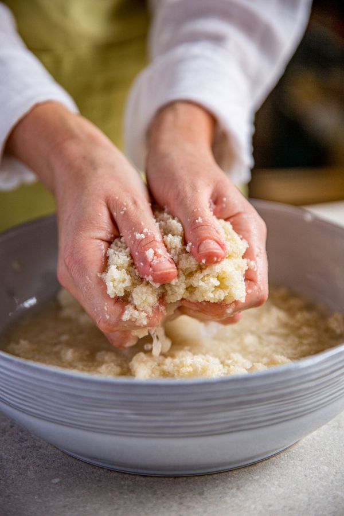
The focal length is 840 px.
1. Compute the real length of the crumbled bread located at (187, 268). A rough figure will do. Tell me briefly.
I'd put the crumbled bread located at (187, 268) at 100 mm.
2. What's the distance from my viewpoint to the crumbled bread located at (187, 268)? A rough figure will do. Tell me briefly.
602 mm, roughly.
